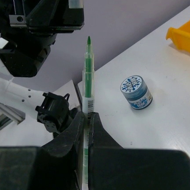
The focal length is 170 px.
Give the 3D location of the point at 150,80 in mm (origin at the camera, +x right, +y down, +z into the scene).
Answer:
(166, -45, 521)

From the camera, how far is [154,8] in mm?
686

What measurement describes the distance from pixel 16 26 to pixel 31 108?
0.962 ft

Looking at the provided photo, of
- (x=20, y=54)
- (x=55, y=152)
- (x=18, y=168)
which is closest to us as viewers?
(x=18, y=168)

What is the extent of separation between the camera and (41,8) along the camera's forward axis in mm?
149

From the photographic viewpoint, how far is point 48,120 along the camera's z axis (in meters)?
0.44

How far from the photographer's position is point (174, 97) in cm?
43.5

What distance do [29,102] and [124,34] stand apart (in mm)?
482

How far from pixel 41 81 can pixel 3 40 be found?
0.44 metres

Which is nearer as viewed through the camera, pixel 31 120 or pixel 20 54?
pixel 20 54

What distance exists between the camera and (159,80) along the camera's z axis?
49.9 centimetres

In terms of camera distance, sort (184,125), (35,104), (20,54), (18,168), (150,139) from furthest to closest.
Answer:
(35,104) > (150,139) > (184,125) > (20,54) > (18,168)

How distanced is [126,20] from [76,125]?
0.68 m

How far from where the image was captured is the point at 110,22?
679 mm

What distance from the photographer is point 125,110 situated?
0.49 meters

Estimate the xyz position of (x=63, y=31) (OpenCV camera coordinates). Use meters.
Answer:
(-0.035, -0.071, 0.192)

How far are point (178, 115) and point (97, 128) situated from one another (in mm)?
351

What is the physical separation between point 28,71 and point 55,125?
0.19 metres

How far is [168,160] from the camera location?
32 millimetres

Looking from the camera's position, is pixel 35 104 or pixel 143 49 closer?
pixel 35 104

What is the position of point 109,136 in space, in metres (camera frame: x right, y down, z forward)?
(0.008, 0.022, 0.092)

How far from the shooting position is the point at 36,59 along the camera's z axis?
0.29 meters

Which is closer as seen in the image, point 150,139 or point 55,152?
point 55,152
